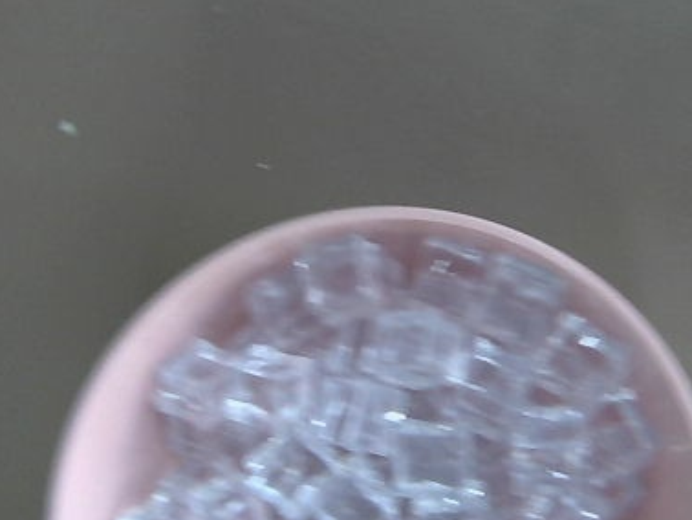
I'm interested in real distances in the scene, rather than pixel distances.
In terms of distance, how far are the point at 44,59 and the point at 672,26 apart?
257 mm

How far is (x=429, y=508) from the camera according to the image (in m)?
0.28

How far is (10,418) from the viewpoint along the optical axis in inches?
14.34

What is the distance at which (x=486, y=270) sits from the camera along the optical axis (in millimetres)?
271

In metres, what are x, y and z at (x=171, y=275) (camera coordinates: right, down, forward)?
(-0.072, 0.006, 0.354)

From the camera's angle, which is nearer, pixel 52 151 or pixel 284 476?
pixel 284 476

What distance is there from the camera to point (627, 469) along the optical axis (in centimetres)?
28.1

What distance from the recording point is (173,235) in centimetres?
35.3

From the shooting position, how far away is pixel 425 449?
283mm

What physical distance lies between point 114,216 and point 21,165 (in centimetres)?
4.5

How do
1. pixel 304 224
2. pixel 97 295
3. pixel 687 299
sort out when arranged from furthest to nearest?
1. pixel 97 295
2. pixel 687 299
3. pixel 304 224

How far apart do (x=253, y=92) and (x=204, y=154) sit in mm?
33

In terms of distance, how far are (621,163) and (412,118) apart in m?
0.09

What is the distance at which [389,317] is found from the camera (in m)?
0.28

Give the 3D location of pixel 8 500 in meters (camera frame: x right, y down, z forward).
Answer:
(-0.142, 0.101, 0.367)

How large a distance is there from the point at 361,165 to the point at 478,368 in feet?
0.35

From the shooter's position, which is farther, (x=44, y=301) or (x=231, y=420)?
(x=44, y=301)

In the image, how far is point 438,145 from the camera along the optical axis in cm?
34.0

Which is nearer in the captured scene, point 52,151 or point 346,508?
point 346,508

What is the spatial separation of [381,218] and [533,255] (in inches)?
1.82

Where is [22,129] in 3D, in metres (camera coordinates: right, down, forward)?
(-0.135, -0.055, 0.356)

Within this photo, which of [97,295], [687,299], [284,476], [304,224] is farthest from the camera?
[97,295]

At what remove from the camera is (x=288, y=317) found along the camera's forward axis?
29.3cm
